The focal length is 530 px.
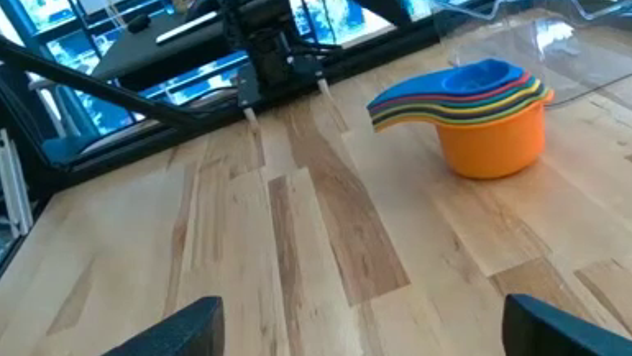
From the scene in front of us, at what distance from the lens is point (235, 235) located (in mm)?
483

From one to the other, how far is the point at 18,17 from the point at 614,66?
382.0cm

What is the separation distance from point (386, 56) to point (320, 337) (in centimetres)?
50.7

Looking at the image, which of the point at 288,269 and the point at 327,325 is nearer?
the point at 327,325

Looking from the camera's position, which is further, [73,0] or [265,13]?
[73,0]

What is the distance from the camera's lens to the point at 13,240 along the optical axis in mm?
659

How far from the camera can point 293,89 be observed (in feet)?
2.431

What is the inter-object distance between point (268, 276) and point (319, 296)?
57 millimetres

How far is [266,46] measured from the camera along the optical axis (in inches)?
28.37

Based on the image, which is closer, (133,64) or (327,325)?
(327,325)

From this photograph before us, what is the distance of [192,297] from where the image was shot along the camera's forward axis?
16.50 inches

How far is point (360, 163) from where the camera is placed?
520mm

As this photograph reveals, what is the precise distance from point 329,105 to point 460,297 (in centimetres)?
40.7

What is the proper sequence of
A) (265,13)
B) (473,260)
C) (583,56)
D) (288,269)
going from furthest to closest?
(265,13) > (583,56) > (288,269) > (473,260)

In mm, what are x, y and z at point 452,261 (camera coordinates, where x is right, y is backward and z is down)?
(91, -352, 56)

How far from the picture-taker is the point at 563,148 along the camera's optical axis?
1.382 ft

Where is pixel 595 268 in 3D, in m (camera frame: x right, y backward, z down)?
(0.163, -0.305, 0.053)

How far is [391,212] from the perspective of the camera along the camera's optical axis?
0.427 meters

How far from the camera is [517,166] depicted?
0.409 meters

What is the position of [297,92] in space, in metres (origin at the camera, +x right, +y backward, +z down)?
(-0.025, -0.751, -0.117)

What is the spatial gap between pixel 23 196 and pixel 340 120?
43.2cm

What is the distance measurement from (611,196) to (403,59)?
428 mm

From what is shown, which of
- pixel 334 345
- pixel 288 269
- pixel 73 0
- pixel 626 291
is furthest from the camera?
pixel 73 0
